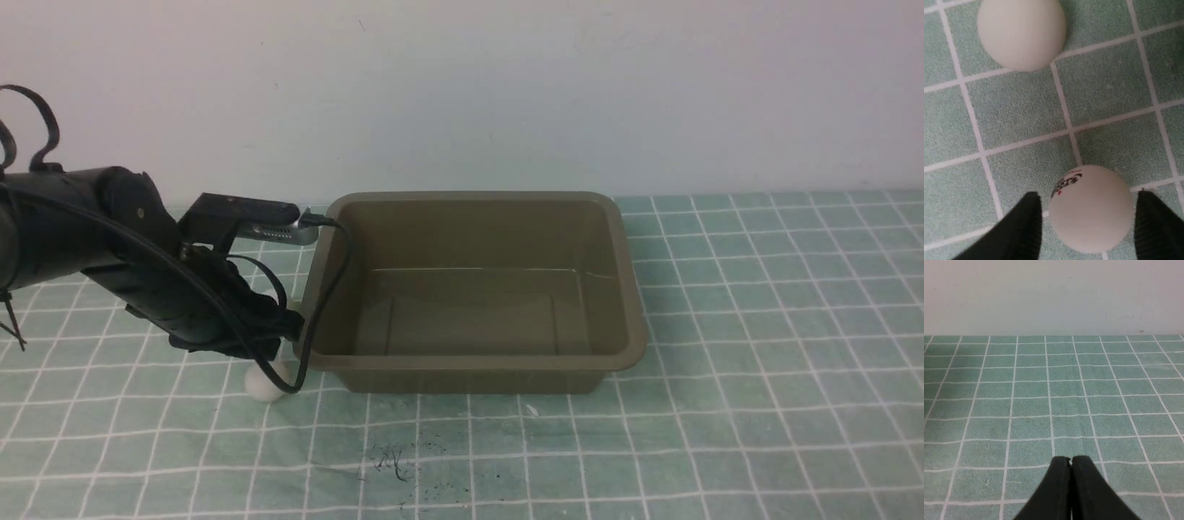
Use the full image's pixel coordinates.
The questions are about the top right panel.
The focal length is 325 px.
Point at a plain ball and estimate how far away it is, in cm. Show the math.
Position in the image: (1022, 32)
Opposite edges: (979, 36), (1066, 36)
Span in pixels = 1066 − 979 = 87 px
Actual span ≈ 4.0 cm
Depth = focal length × actual span ÷ span in pixels = 325 × 4.0 ÷ 87 = 14.9 cm
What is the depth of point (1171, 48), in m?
0.178
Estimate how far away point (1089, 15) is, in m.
0.176
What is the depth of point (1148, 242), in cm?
10.0
